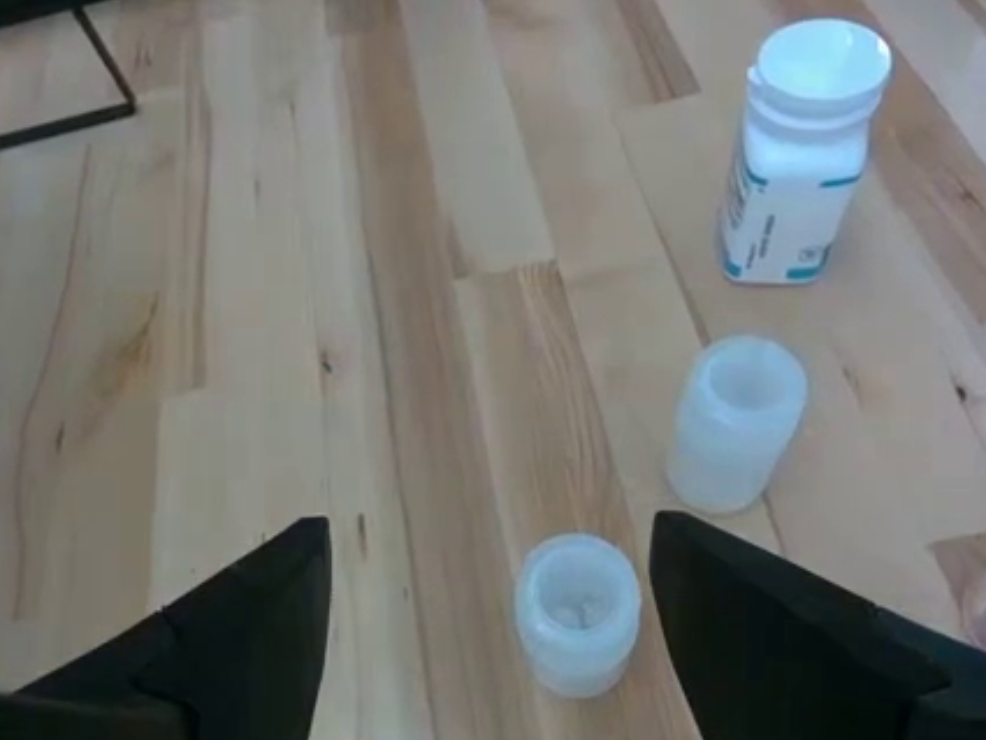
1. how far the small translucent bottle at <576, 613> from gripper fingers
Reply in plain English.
It measures 3.5 inches.
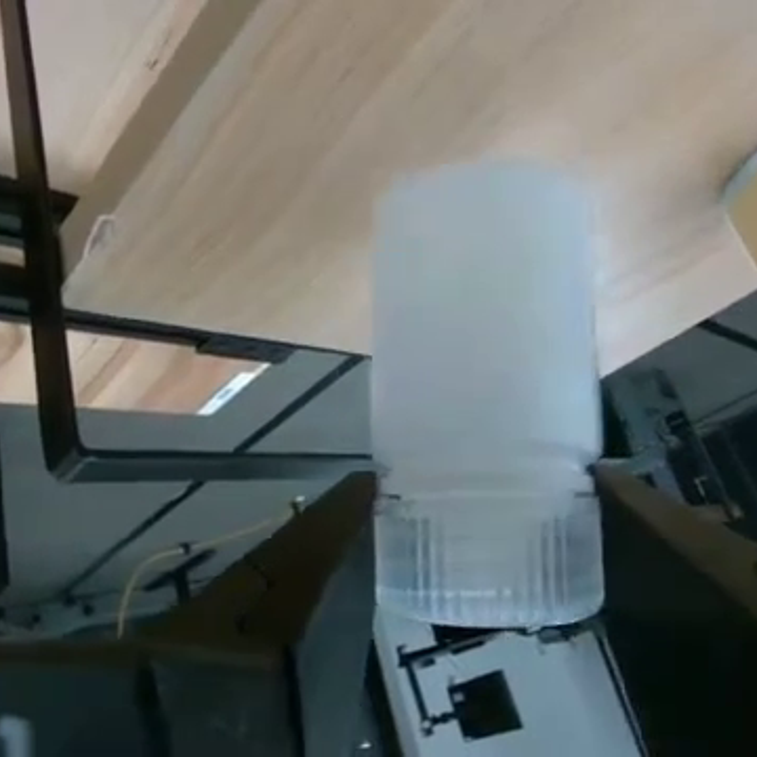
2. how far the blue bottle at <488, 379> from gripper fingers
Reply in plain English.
It measures 0.8 inches.
